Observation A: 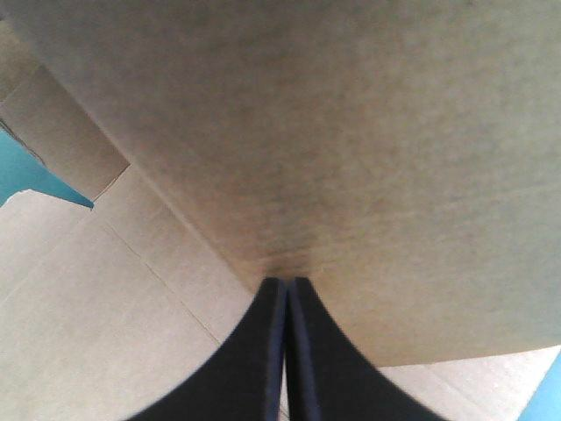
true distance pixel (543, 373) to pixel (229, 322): 14.1 cm.
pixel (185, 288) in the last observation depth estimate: 24.9 cm.
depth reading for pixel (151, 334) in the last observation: 24.4 cm.
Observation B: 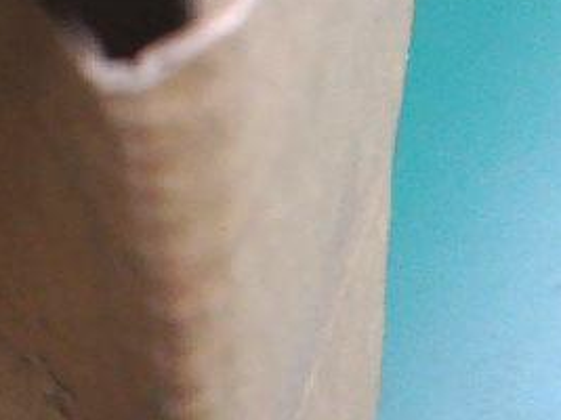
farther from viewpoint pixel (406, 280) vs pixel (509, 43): Pixel (509, 43).
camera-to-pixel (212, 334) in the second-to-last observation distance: 22.9 cm.
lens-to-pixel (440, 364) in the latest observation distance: 27.0 cm.
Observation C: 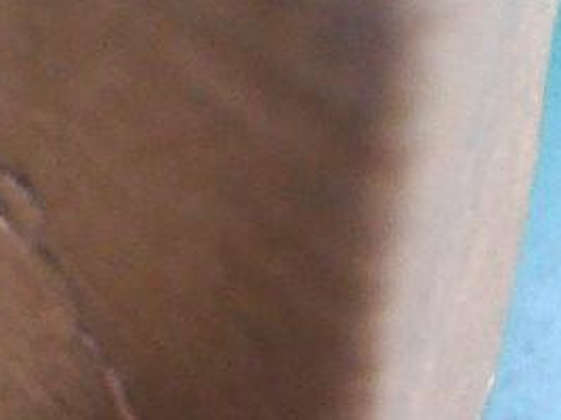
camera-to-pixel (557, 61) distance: 28.3 cm.
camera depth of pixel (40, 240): 9.5 cm.
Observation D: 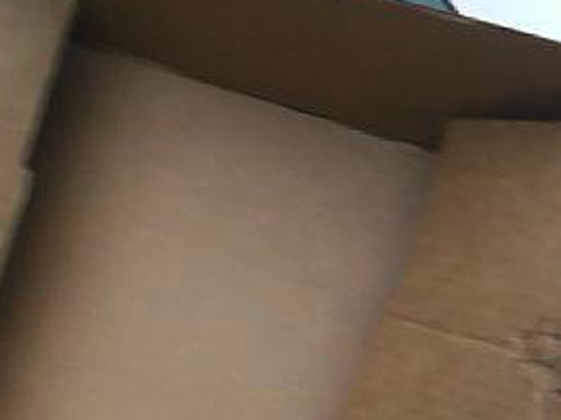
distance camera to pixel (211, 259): 38.8 cm.
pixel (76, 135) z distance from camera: 40.9 cm.
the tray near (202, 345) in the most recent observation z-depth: 38.1 cm.
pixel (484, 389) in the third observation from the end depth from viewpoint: 26.4 cm.
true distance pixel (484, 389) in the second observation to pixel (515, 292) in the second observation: 3.1 cm.
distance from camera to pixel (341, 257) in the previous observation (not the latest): 7.9 cm.
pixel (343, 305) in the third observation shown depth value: 8.1 cm.
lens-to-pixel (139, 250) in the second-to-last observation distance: 8.8 cm.
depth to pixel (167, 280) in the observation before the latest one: 8.8 cm.
